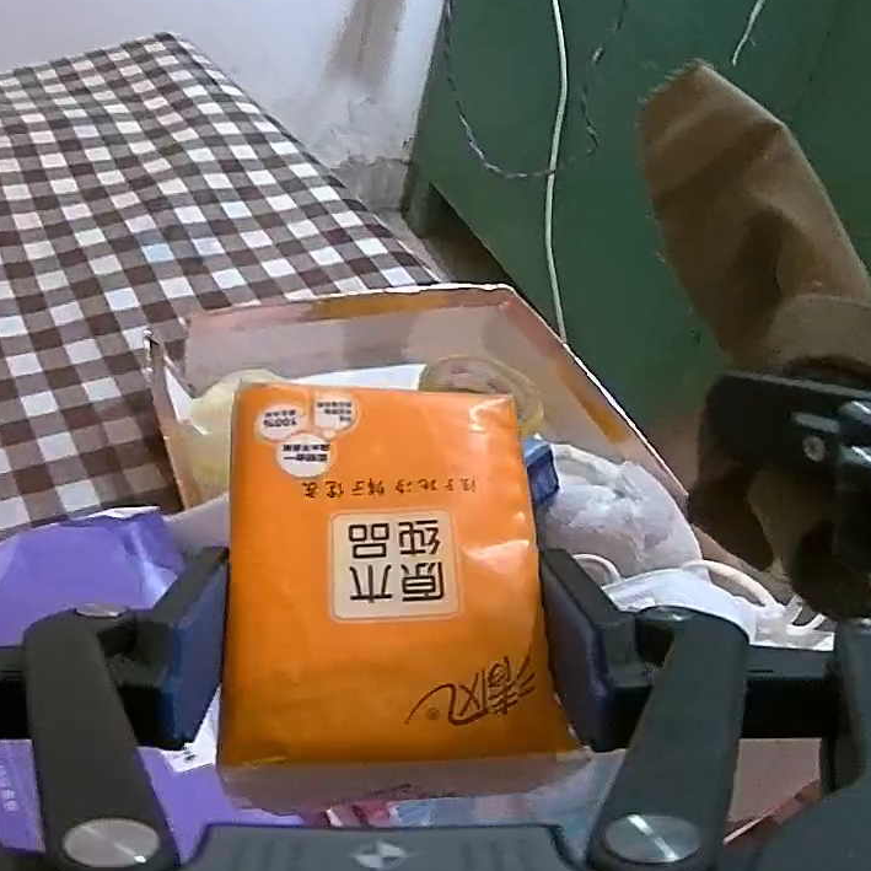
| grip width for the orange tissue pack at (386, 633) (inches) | 1.8 |
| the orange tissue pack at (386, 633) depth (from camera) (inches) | 4.8 |
